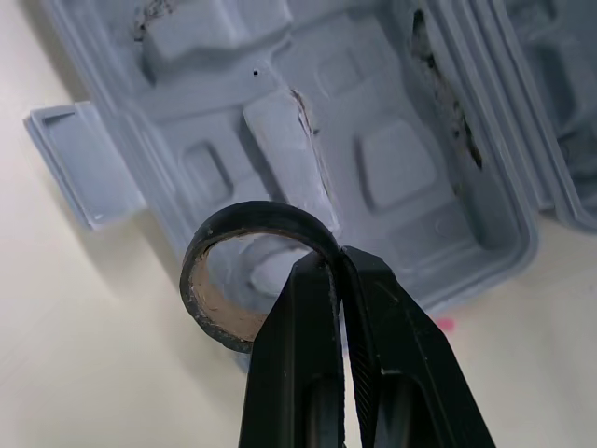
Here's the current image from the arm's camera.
What's the depth of the black tape roll at (256, 215) in this frame?

Along the camera's viewing axis, the black tape roll at (256, 215) is 8.1 cm out.

What's the depth of the point at (531, 100) in this frame?

Along the camera's viewing axis, the point at (531, 100) is 11.9 cm out.

What's the depth of the point at (521, 333) in this frame?

Along the camera's viewing axis, the point at (521, 333) is 14.4 cm out.

What's the depth of the point at (231, 53) in this frame?

Along the camera's viewing axis, the point at (231, 53) is 11.9 cm out.

What's the depth of the point at (154, 199) in this frame?

Along the camera's viewing axis, the point at (154, 199) is 11.8 cm out.

What's the depth of the point at (115, 50) in this frame?

Along the camera's viewing axis, the point at (115, 50) is 11.5 cm out.

camera to the point at (164, 139) distance pls

The point at (164, 139) has a depth from the camera of 11.9 cm.

